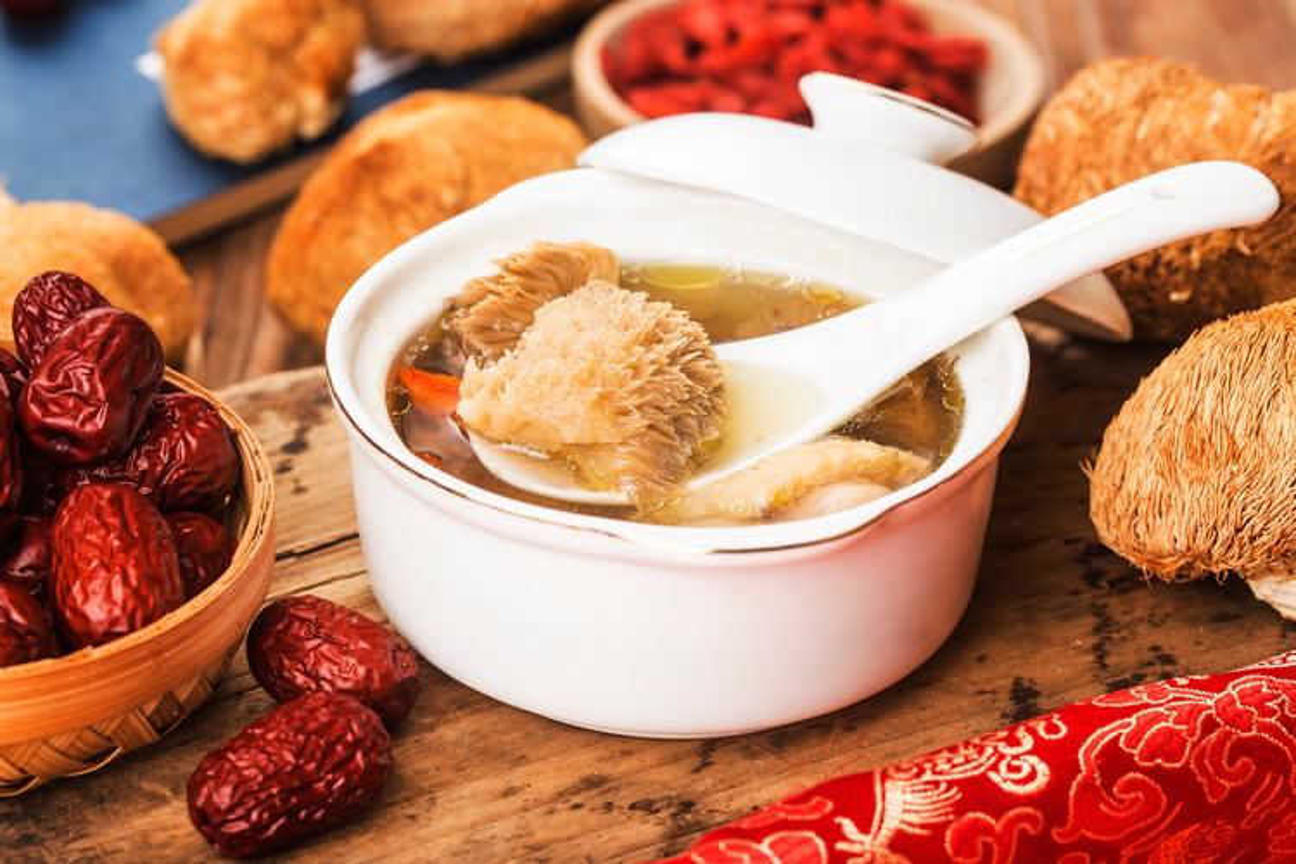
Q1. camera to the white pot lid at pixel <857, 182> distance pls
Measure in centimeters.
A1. It's 44.9 cm away.

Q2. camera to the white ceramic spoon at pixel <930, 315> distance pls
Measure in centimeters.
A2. It's 43.3 cm away.

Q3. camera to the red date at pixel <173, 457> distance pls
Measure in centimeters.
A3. It's 40.5 cm away.

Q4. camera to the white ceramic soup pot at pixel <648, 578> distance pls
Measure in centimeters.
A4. It's 37.8 cm away.

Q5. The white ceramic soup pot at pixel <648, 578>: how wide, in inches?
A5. Close to 4.9 in.

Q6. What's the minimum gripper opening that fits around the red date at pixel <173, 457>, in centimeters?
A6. It measures about 2.2 cm.

